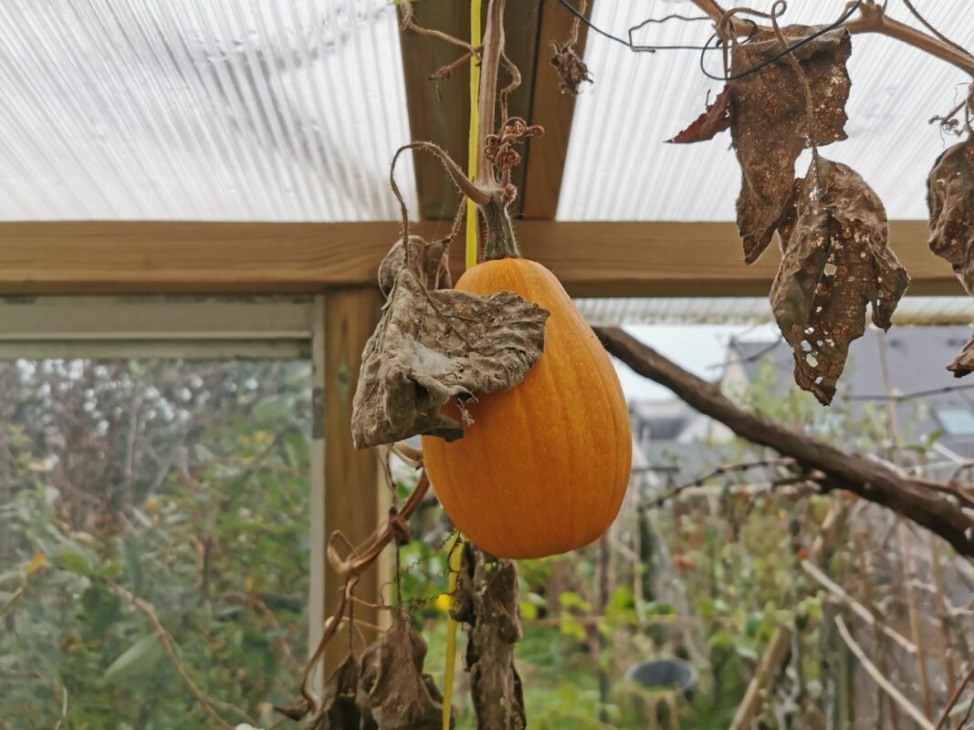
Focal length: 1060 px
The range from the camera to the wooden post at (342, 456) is 113.9 cm.
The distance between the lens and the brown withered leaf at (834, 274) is 61.4 cm.
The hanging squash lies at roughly 57.8 cm from the camera.
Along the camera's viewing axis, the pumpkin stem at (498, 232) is 64.3 cm out.
